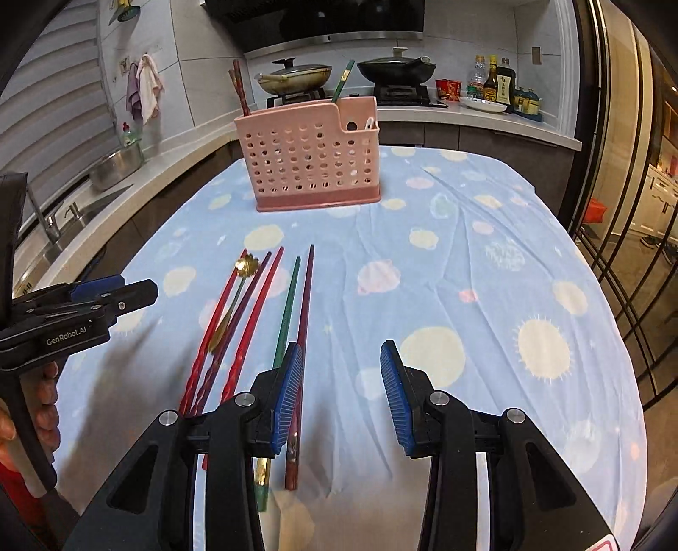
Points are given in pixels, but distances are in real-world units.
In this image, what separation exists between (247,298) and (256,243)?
0.091 m

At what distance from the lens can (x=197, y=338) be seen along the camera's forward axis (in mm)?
216

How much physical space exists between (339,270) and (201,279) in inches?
6.25

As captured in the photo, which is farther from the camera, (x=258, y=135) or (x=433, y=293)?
(x=258, y=135)

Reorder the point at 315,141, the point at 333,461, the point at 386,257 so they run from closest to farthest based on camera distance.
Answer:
the point at 333,461 → the point at 386,257 → the point at 315,141

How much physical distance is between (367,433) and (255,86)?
1.574 m

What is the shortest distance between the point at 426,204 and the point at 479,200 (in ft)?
0.297

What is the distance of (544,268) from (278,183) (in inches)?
13.99

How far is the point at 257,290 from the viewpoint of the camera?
0.252m

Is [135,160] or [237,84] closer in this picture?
[237,84]

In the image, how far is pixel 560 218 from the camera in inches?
31.85

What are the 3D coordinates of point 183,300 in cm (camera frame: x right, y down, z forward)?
(-17.3, 1.7, 25.3)

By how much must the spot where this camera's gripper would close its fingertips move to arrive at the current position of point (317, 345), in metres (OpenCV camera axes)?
(-0.019, 0.011, 0.073)

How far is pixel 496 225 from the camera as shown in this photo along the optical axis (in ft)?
0.961

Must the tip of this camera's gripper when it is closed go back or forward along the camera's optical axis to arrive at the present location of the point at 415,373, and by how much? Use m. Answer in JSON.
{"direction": "back", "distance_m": 0.036}

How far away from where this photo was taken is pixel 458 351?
0.185 meters

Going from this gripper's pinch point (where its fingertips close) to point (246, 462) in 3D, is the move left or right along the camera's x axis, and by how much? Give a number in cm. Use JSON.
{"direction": "left", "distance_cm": 2.5}

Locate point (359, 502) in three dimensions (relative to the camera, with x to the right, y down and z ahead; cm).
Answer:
(1.2, 13.0, 11.8)

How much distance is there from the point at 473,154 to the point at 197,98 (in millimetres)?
978

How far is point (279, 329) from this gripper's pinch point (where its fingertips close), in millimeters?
102

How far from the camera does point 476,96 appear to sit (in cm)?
85.5

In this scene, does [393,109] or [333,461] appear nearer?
[333,461]

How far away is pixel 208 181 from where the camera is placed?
72.0 cm

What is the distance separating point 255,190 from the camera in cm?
35.0

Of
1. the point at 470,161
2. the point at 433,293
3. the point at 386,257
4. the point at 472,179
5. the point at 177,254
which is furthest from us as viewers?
the point at 470,161

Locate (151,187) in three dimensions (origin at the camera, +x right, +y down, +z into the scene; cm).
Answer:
(-45.7, -23.4, 48.1)

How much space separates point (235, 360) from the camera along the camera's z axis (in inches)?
7.71
